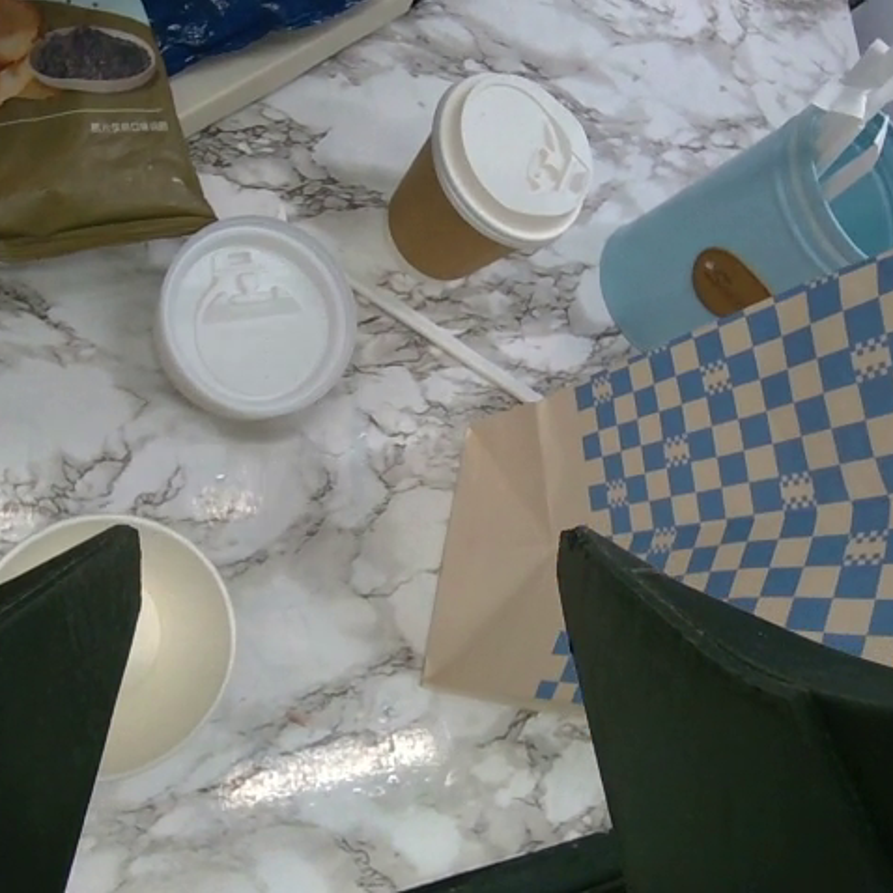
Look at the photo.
1. Would a 6 centimeters slot accommodate the loose white lid widthwise? Return a boolean.
False
2. Which of these two is further from the camera: the paper bag, the loose white lid?
loose white lid
3. Of the lidless tan cup at x=170, y=643 and the taller light-blue cup at x=750, y=230, which has the smaller depth?
lidless tan cup
